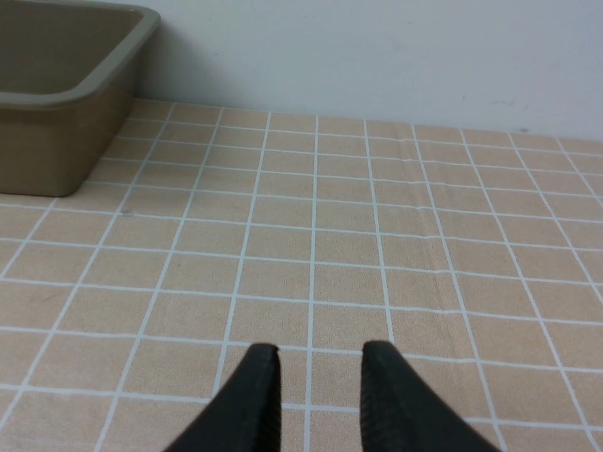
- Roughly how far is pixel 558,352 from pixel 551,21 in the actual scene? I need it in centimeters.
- That's roughly 32.7 centimeters.
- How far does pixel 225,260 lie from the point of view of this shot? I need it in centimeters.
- Estimated at 37.8 centimeters.
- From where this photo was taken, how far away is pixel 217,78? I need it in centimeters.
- It's 57.2 centimeters away.
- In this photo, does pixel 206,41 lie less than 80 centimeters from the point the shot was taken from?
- yes
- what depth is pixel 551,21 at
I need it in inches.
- Estimated at 20.4 inches.
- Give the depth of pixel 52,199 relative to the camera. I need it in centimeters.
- Around 42.3 centimeters.
